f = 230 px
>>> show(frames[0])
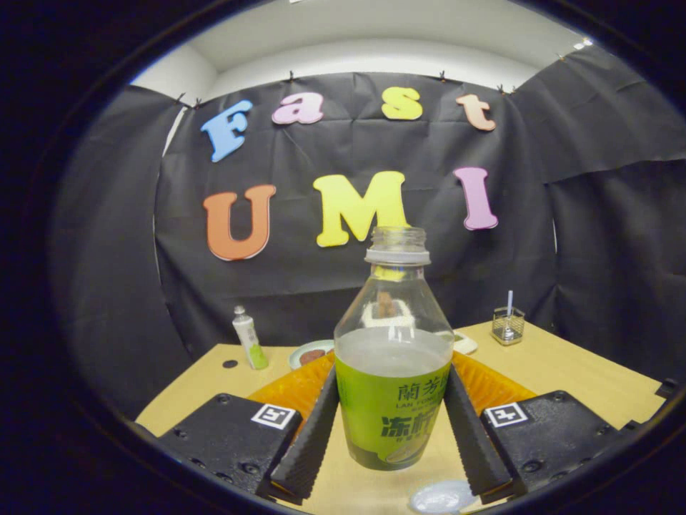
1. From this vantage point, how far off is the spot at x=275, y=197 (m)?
Roughly 0.79 metres.
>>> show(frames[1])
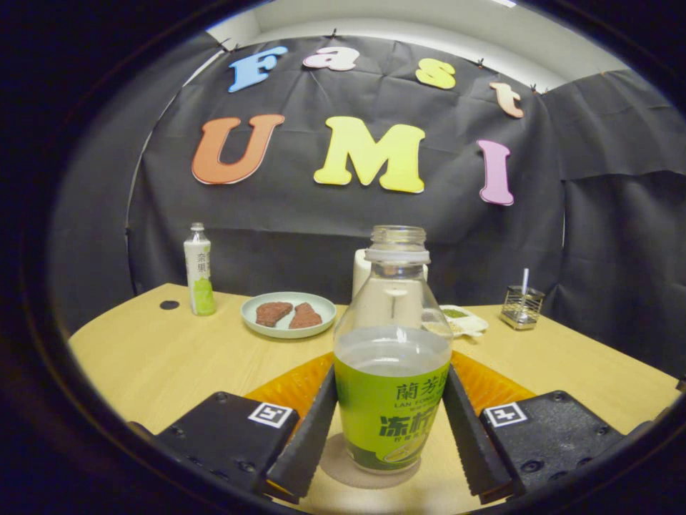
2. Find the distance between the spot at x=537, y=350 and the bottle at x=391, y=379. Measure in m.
approx 0.43 metres
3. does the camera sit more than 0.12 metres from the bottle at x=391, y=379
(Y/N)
N
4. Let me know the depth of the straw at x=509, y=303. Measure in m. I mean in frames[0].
Maybe 0.53 metres.
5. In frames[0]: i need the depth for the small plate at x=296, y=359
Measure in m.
Close to 0.59 metres.
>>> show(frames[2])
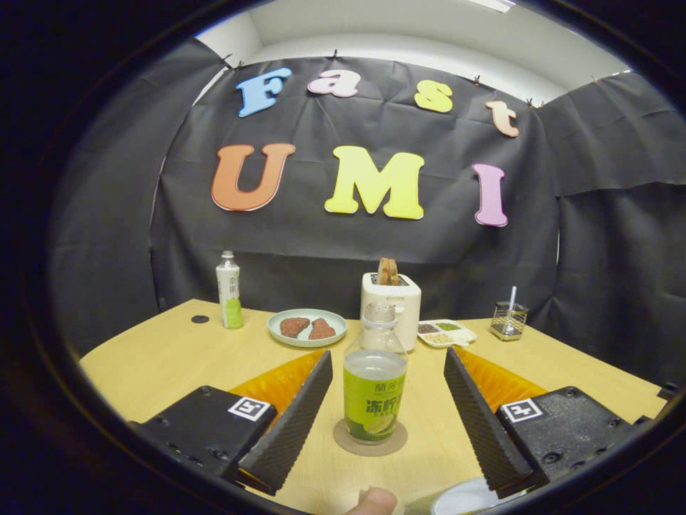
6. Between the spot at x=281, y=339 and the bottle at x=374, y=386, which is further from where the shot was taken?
Farther: the spot at x=281, y=339
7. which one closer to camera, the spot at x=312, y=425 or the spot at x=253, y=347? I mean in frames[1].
Looks like the spot at x=312, y=425.
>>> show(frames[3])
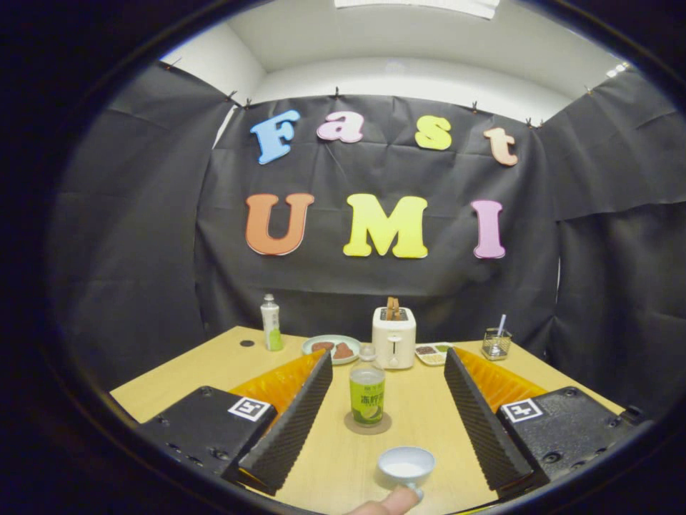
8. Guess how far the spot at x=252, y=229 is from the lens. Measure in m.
0.94 metres or so.
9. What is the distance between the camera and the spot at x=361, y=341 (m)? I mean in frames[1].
About 0.10 metres.
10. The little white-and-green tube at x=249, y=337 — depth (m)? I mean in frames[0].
The camera is 0.55 metres from the little white-and-green tube at x=249, y=337.
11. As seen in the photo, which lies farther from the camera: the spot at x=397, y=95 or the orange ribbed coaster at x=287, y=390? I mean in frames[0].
The spot at x=397, y=95.
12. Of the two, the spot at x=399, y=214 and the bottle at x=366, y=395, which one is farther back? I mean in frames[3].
the spot at x=399, y=214
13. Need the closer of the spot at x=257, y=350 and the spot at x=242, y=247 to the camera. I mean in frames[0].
The spot at x=257, y=350 is closer to the camera.
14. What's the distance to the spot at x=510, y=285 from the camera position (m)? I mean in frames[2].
The spot at x=510, y=285 sits about 0.74 metres away.
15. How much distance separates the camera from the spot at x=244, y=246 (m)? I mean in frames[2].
Around 0.72 metres.
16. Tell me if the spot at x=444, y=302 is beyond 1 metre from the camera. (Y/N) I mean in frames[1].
N
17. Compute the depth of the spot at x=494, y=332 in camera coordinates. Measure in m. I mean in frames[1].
The depth is 0.39 metres.
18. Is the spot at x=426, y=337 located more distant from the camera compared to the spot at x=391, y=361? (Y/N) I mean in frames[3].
Y
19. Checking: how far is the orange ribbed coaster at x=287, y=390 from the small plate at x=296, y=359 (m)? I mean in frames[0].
I get 0.57 metres.
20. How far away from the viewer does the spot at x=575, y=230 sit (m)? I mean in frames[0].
0.59 metres from the camera.
